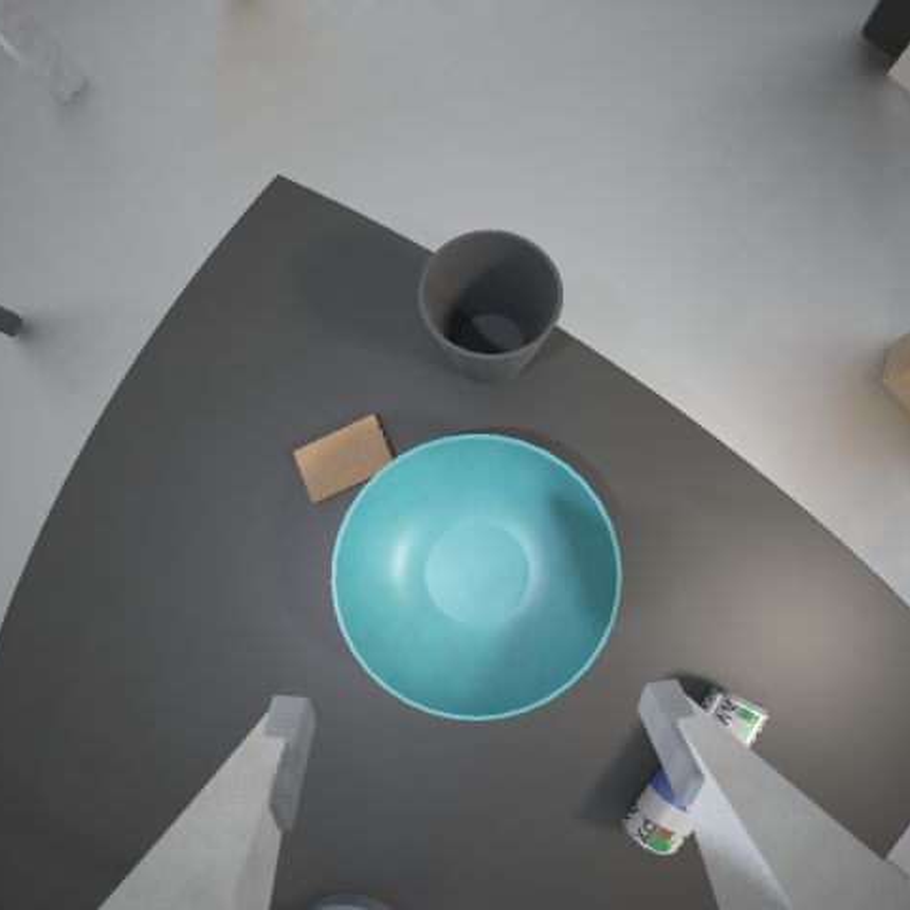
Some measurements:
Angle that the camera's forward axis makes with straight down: 8 deg
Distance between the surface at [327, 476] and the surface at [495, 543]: 13 centimeters
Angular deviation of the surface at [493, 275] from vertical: 7 deg
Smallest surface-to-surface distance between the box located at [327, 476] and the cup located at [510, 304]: 7 centimeters
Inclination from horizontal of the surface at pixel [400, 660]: 55 deg
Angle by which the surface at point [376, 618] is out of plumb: 39 deg
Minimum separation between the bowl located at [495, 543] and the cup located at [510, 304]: 4 centimeters
